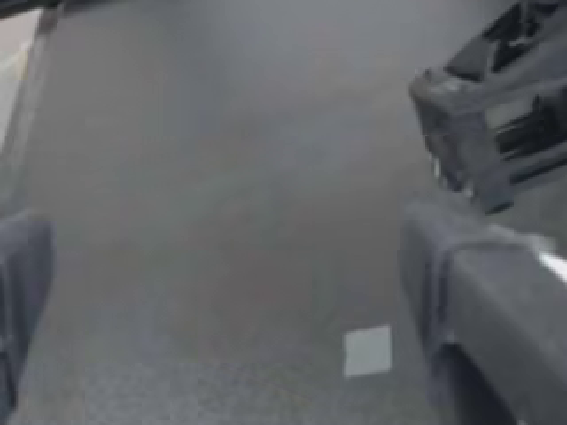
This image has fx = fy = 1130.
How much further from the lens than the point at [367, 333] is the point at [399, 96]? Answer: 9.1 centimeters behind.
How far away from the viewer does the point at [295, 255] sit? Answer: Roughly 49.1 centimeters.
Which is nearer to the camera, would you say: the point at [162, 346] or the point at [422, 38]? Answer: Should be the point at [162, 346].
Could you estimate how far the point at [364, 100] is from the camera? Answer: It's roughly 54.4 centimeters from the lens.
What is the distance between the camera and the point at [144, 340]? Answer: Its depth is about 48.9 centimeters.
